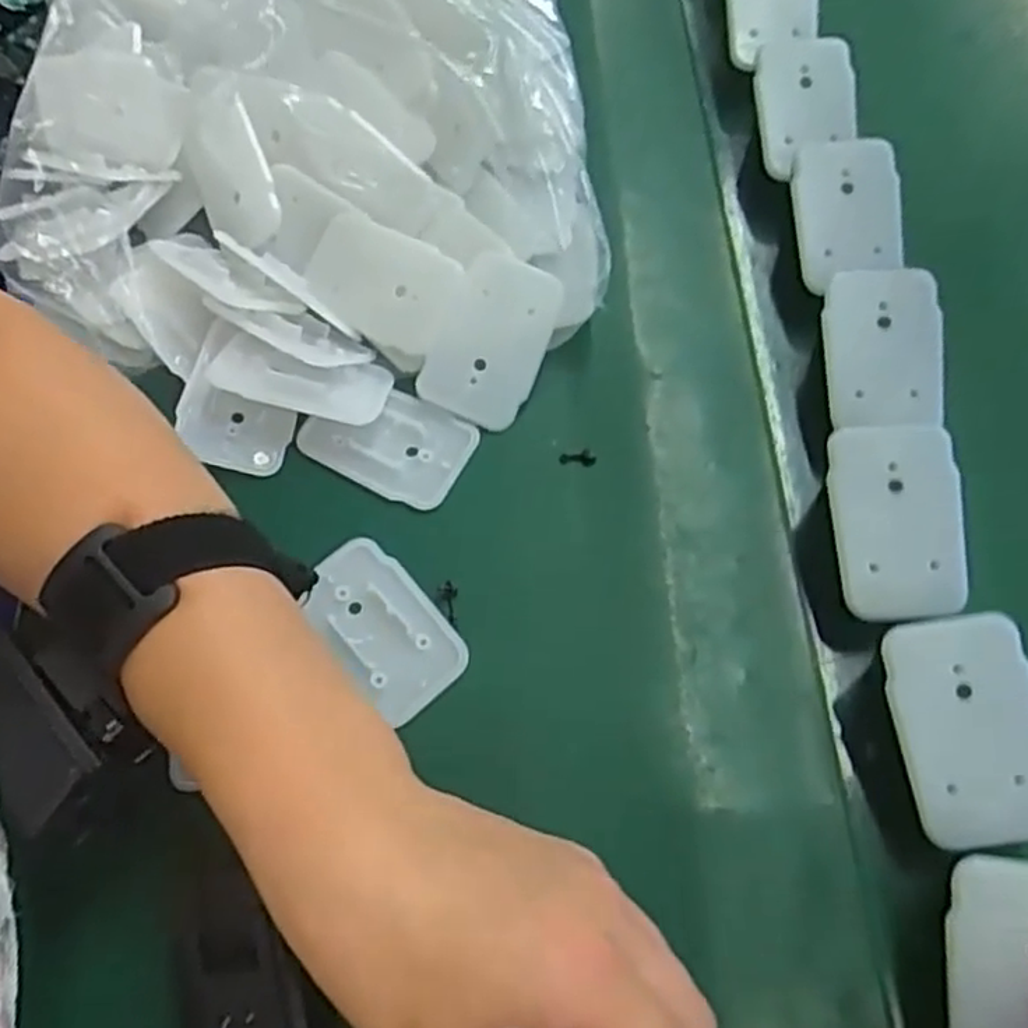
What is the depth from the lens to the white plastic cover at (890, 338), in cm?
33.2
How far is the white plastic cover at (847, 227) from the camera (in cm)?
36.9
